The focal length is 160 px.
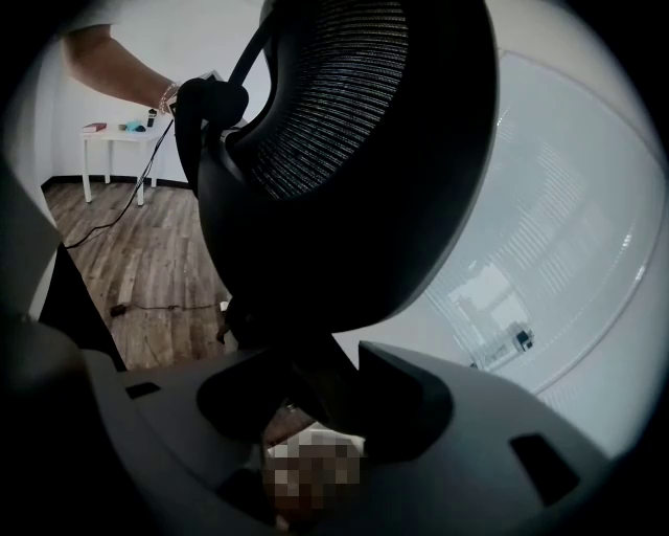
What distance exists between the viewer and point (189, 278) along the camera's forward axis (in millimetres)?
986

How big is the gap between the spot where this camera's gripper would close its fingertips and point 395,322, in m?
0.417

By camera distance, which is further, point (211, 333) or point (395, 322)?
point (211, 333)

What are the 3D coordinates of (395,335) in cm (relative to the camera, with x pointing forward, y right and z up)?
(41.4, 18.2, -19.9)

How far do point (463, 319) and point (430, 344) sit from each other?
209 mm

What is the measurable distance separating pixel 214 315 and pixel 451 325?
1.378m

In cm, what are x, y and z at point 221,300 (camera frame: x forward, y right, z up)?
(103.3, -83.6, -26.1)

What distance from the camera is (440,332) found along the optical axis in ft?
1.684

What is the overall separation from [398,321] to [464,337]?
0.344 m

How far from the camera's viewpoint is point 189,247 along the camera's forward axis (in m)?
1.147

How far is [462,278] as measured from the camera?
518mm

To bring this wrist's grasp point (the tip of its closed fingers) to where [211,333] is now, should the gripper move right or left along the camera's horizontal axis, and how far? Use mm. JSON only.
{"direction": "left", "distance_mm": 790}

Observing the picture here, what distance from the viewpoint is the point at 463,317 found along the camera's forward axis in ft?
1.656

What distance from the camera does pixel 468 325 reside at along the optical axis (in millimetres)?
487

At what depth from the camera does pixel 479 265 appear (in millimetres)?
473

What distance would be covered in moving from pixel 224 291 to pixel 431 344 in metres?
1.351

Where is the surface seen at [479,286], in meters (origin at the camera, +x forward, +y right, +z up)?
(0.470, 0.559, -0.076)

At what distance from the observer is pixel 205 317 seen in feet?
2.914

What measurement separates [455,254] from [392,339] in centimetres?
43.4

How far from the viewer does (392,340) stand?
39.5 cm

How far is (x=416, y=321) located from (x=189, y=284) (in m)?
1.459
